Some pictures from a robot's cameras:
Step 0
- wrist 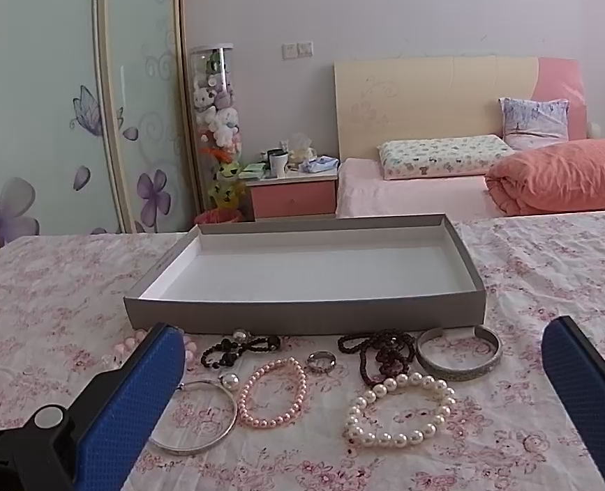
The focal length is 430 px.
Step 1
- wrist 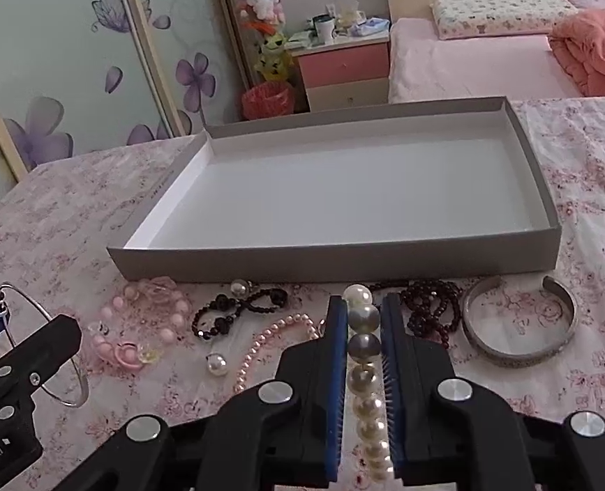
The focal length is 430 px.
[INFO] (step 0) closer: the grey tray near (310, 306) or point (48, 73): The grey tray near (310, 306).
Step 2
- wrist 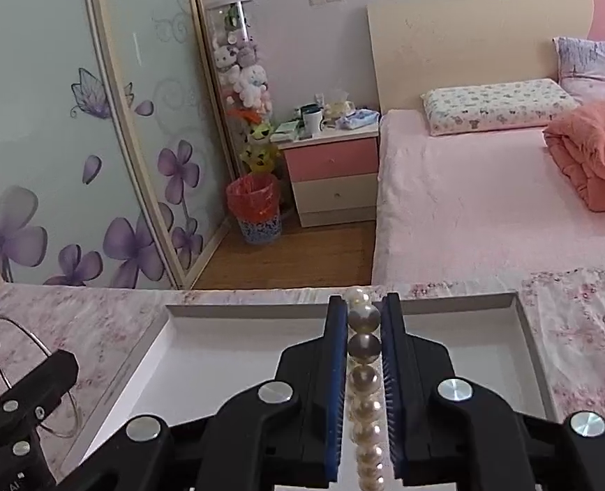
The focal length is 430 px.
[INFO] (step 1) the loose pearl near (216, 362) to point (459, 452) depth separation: 0.6 feet.
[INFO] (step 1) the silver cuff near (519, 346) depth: 0.7 feet.
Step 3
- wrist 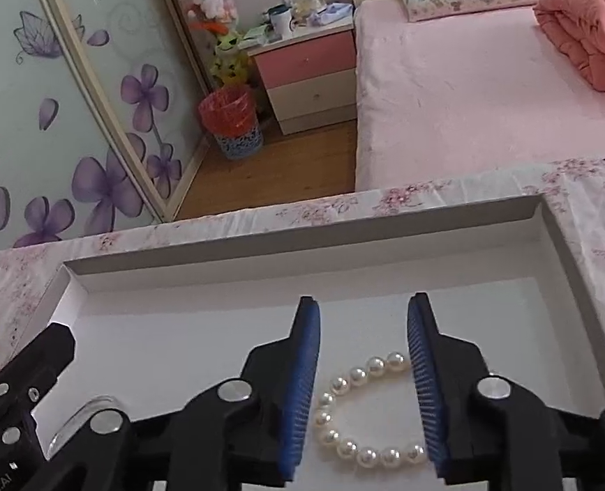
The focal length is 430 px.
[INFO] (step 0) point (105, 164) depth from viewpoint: 5.3 feet.
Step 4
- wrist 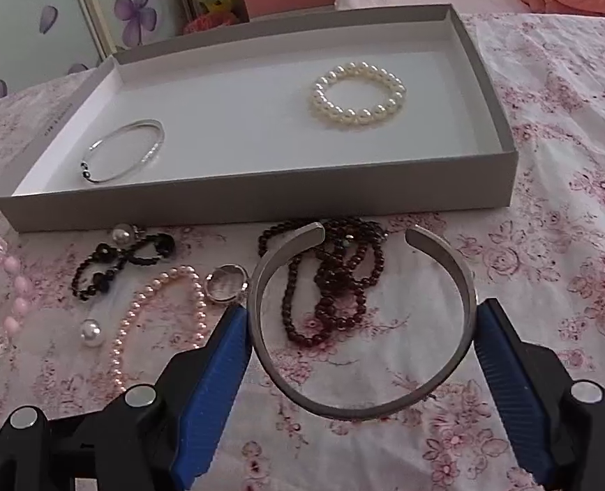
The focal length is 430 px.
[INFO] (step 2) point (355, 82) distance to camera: 6.8 feet.
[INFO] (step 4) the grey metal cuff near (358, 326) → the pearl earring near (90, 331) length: 0.4 feet.
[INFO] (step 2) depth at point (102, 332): 1.5 feet.
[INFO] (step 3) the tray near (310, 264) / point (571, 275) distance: 0.5 feet.
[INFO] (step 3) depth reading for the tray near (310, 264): 0.8 feet.
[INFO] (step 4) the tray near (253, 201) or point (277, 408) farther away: The tray near (253, 201).
